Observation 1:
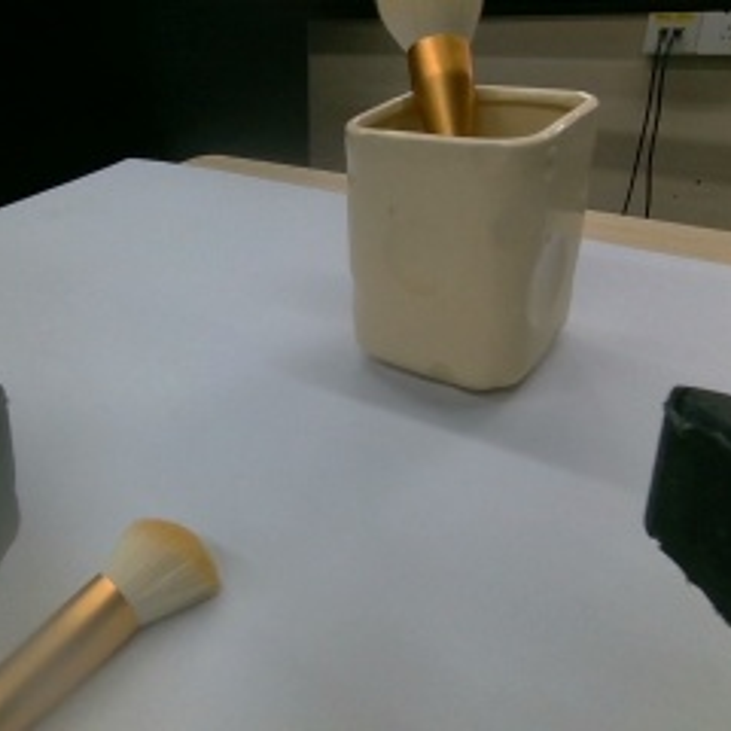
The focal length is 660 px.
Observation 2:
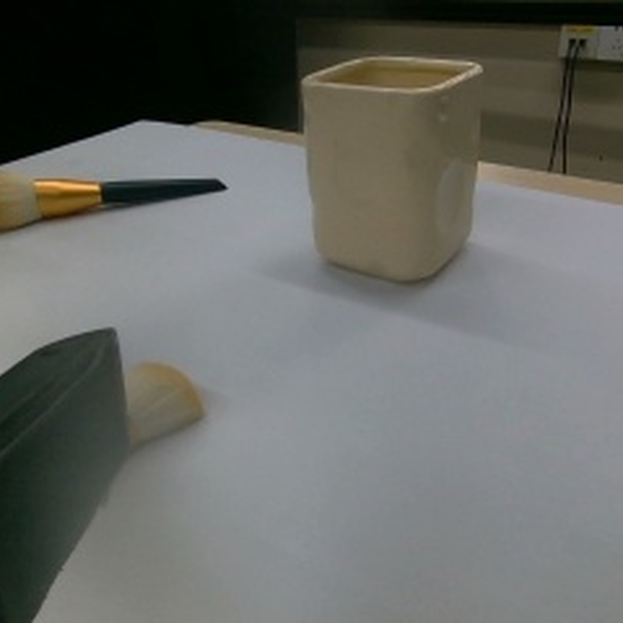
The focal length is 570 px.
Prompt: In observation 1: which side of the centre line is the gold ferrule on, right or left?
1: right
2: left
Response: 2

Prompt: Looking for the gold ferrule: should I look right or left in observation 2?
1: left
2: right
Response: 1

